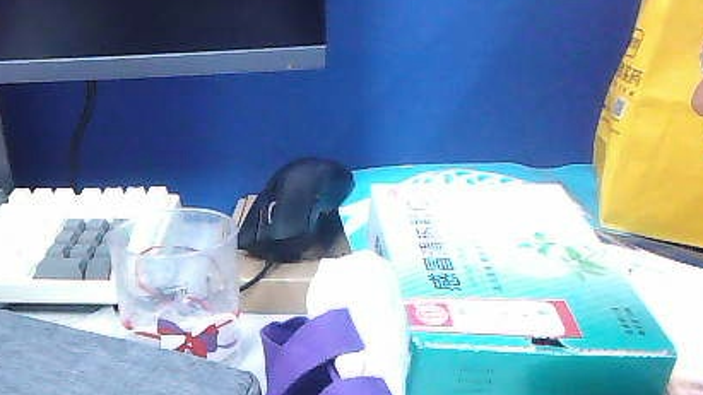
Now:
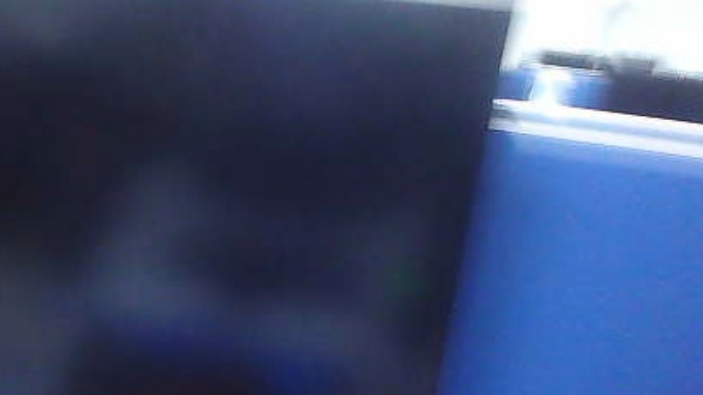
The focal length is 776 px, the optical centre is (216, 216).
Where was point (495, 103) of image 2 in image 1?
out of view
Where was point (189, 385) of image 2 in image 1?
out of view
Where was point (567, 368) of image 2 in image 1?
out of view
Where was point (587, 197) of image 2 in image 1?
out of view
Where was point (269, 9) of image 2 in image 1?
out of view
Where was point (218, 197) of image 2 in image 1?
out of view
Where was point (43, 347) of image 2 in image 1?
out of view
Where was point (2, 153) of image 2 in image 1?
out of view
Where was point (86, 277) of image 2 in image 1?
out of view
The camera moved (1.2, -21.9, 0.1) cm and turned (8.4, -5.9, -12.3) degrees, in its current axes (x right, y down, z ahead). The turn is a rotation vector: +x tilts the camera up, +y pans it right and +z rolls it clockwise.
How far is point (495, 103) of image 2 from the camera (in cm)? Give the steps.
Same point in image 1: out of view, so can't triangulate
Depth by eye ≈ 45.8 cm
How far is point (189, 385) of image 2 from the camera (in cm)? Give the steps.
Same point in image 1: out of view, so can't triangulate
Depth by eye ≈ 54.6 cm
